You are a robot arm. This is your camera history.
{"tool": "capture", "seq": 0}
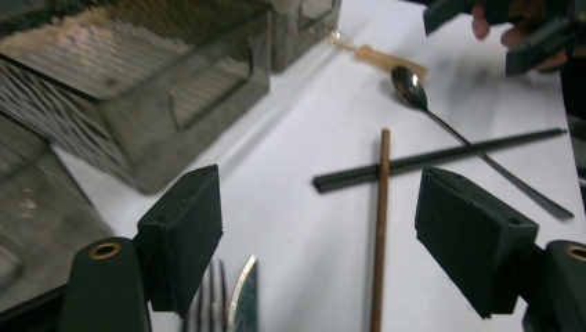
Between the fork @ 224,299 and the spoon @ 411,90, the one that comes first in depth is the fork.
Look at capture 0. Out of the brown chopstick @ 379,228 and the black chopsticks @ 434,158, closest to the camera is the brown chopstick.
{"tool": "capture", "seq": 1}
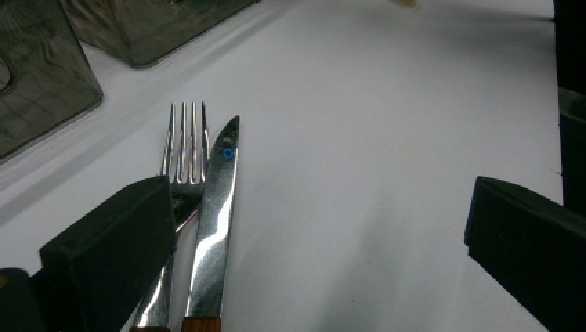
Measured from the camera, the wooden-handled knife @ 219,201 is 14.0 cm away.
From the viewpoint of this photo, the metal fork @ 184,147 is 16.4 cm away.
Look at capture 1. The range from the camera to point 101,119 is 17.0 cm.
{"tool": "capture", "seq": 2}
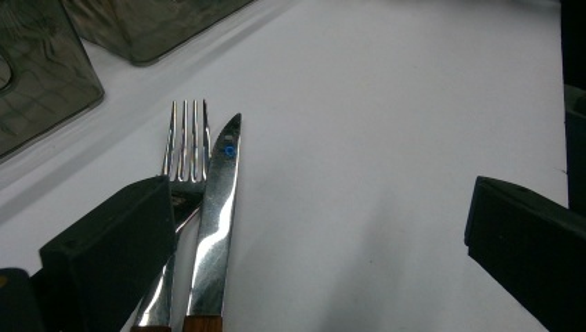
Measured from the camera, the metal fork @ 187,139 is 16.4 cm away.
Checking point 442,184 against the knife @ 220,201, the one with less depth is the knife @ 220,201.
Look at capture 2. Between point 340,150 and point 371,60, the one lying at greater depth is point 371,60.
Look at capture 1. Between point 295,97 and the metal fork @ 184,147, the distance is 7.9 cm.
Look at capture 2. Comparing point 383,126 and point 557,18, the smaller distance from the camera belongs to point 383,126.
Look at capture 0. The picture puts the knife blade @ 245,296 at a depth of 15.4 cm.
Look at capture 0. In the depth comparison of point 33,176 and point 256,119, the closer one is point 33,176.
